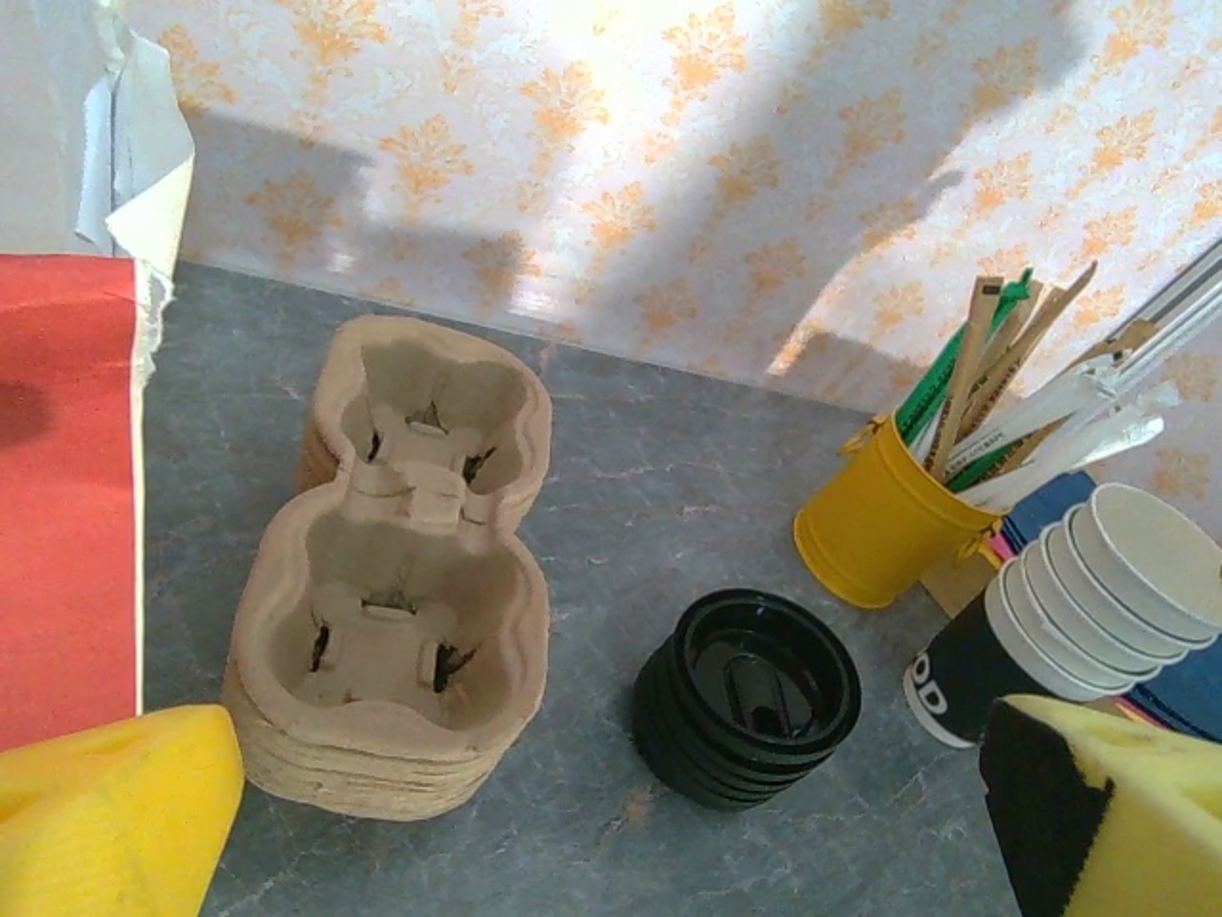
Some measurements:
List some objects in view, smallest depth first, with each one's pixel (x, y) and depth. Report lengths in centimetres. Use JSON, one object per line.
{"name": "red paper bag", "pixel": [69, 612], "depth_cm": 14.3}
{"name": "black plastic cup lid", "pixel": [757, 663], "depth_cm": 37.4}
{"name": "paper cup", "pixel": [1102, 606], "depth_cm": 39.4}
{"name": "paper cup", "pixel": [1144, 551], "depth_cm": 40.6}
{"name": "paper cup", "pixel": [1053, 554], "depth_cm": 41.4}
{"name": "wooden stir stick", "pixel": [988, 291], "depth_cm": 41.6}
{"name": "paper cup", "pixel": [1030, 597], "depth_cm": 42.2}
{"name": "paper cup", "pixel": [951, 686], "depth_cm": 46.2}
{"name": "yellow metal bucket", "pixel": [873, 532], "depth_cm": 49.3}

